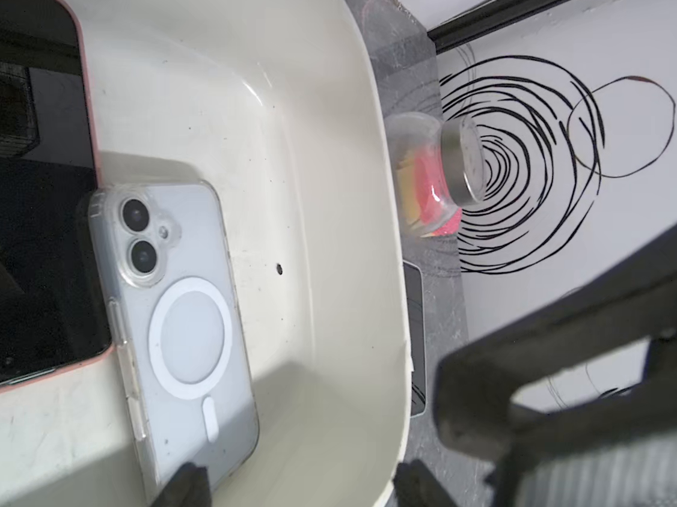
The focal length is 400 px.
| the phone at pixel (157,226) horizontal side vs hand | left |
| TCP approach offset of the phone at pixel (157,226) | 11.4 centimeters |
